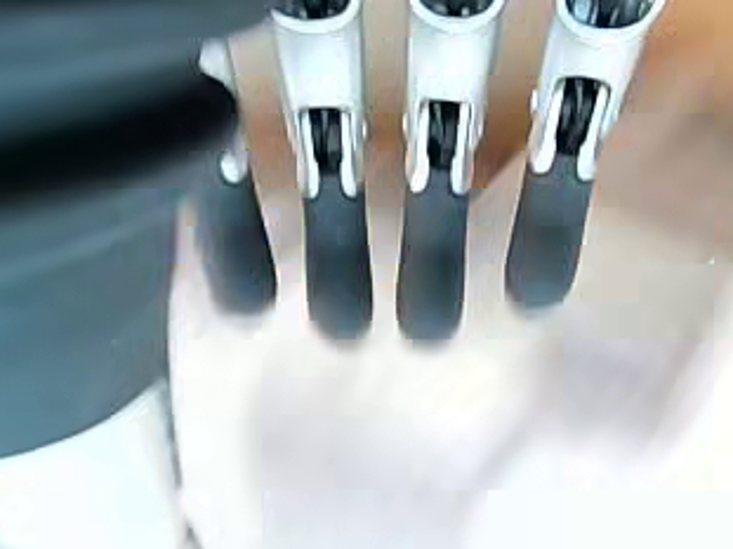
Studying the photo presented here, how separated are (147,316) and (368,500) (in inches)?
14.36

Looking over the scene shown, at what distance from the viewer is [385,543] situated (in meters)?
0.41

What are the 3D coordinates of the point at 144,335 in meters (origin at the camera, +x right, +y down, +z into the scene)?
(-0.027, 0.008, 0.087)

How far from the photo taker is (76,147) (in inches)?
2.45

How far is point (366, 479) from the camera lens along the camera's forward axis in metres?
0.43

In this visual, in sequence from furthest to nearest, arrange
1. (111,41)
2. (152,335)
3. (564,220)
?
(564,220) > (152,335) > (111,41)

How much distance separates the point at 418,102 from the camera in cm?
13.8

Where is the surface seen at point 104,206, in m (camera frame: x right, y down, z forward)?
(-0.023, -0.006, 0.064)

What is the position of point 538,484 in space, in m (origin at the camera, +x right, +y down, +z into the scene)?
(0.101, 0.123, 0.404)

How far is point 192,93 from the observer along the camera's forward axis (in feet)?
0.22

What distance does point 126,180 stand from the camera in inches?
2.51

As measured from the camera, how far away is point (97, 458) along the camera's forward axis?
116mm

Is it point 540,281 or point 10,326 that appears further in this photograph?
point 540,281

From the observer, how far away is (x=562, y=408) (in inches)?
16.71

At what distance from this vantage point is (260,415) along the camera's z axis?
1.536 ft

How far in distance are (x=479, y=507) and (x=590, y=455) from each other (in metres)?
0.07

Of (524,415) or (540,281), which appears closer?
(540,281)

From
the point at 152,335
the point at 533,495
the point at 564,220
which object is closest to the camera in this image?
the point at 152,335

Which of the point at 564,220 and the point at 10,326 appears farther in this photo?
the point at 564,220

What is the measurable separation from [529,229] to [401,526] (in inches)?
12.22

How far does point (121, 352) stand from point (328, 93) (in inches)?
2.48

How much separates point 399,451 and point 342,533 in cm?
6.0

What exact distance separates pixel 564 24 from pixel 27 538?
129 millimetres
